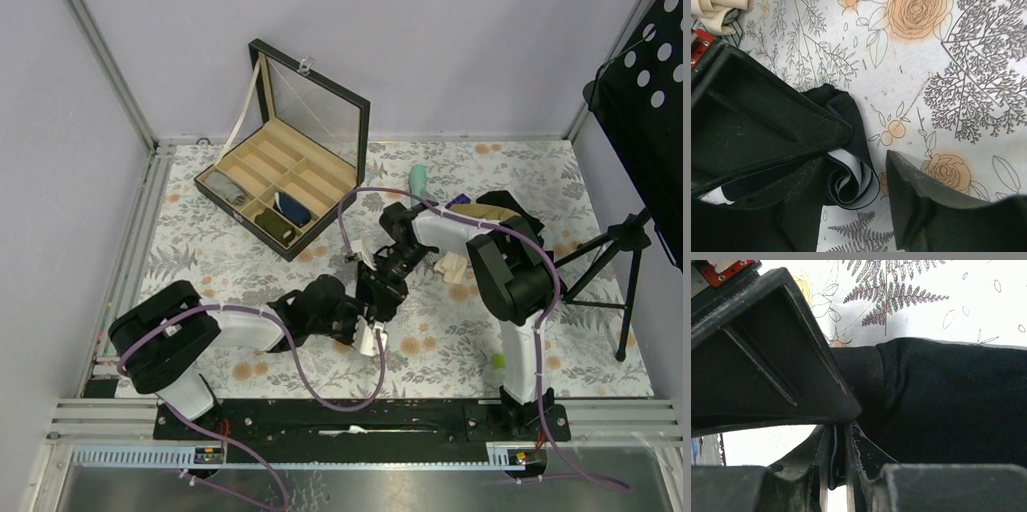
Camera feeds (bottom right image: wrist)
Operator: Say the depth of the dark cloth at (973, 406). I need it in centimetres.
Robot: Looks like 12.5 centimetres.
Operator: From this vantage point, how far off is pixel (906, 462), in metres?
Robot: The camera is 0.145 metres from pixel (906, 462).
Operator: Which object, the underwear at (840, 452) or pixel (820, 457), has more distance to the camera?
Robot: The underwear at (840, 452) lies farther out.
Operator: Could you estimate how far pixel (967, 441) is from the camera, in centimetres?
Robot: 12.7 centimetres.
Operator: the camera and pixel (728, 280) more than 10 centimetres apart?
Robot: no
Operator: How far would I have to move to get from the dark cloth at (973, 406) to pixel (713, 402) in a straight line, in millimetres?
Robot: Roughly 116 millimetres.
